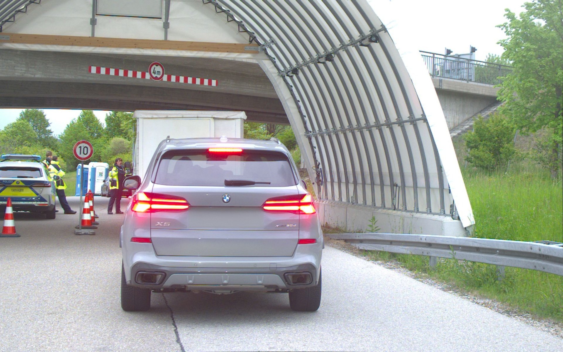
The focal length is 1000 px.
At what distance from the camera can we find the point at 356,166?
24578mm

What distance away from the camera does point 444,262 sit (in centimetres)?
1464

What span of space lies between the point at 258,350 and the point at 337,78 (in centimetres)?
1569

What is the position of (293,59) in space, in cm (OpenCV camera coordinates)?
(37, -288, 2579)

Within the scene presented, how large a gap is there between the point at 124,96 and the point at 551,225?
3172cm

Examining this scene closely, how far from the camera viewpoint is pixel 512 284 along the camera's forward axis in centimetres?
1232

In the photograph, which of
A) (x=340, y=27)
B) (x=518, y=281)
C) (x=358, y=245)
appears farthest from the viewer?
(x=340, y=27)

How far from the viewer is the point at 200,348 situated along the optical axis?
831cm

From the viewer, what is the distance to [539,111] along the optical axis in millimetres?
28157

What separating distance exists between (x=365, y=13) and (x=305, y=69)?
6.31 m

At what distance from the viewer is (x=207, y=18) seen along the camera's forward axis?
88.0ft

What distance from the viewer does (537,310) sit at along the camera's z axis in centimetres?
1098

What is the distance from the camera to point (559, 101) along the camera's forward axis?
89.2 ft

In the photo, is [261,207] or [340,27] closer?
[261,207]

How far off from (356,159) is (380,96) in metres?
3.59

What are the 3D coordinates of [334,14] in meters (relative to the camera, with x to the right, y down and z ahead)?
(1.13, -3.23, 20.76)

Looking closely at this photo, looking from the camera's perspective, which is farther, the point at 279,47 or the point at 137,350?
the point at 279,47

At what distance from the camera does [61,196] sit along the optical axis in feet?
91.8

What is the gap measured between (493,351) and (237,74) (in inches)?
1360

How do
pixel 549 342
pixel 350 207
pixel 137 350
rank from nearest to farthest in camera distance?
pixel 137 350
pixel 549 342
pixel 350 207

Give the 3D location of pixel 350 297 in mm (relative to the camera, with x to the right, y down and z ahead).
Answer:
(812, 1427, 11547)

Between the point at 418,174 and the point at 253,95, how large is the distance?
1163 inches
